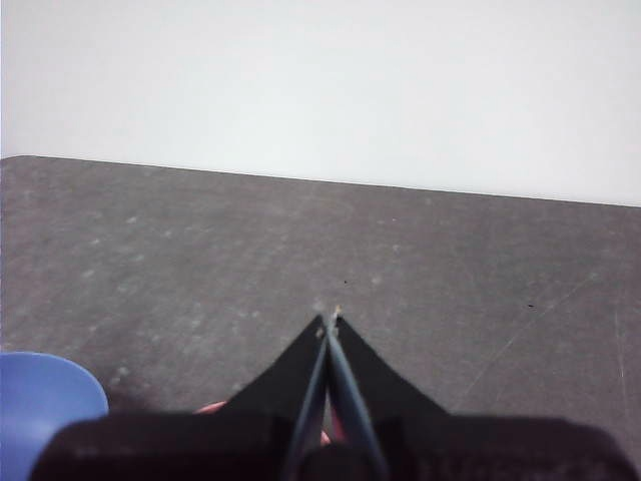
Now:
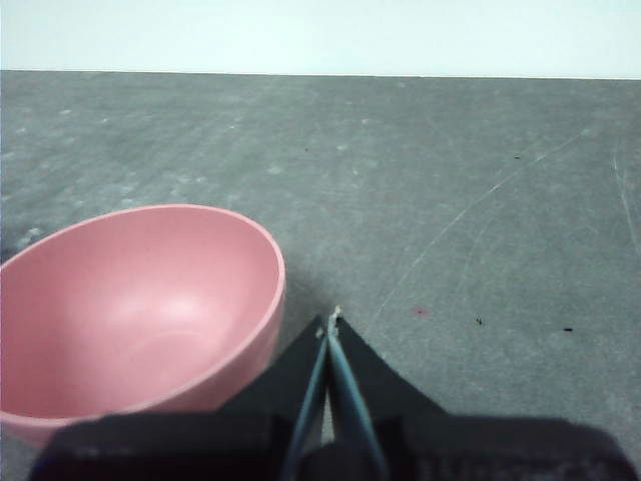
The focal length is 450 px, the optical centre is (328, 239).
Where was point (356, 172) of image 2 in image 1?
[389, 314]
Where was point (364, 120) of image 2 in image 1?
[394, 246]
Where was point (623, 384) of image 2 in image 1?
out of view
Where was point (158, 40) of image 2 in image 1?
[211, 145]
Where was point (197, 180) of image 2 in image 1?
[253, 316]
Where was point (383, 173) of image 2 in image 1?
[412, 317]
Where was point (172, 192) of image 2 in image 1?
[233, 330]
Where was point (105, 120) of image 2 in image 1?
[168, 234]
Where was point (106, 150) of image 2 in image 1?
[173, 273]
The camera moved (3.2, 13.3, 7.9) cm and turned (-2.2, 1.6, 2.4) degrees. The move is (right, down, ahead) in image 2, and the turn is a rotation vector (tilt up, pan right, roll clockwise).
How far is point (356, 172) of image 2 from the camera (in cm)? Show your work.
Match in image 1: (389, 314)
Lens distortion: small
Corrected for the turn = (389, 314) rotated by (2.2, -1.6, -2.4) degrees = (379, 294)
Shift in y = 294 - 172 = 122 px
Pixels from centre = 294 - 239 = 55 px
Depth = (focal length * move down - pixels from centre * move ahead) / shift = (450 * 13.3 - 55 * 7.9) / 122 = (5985 - 434.5) / 122 = 5550.5 / 122 = 45.5 cm
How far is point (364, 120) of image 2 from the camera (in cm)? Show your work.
Match in image 1: (394, 246)
Lens distortion: small
Corrected for the turn = (394, 246) rotated by (2.2, -1.6, -2.4) degrees = (381, 226)
Shift in y = 226 - 120 = 106 px
Pixels from centre = 226 - 239 = -13 px
Depth = (focal length * move down - pixels from centre * move ahead) / shift = (450 * 13.3 - (-13) * 7.9) / 106 = (5985 - (-102.7)) / 106 = 6087.7 / 106 = 57.4 cm
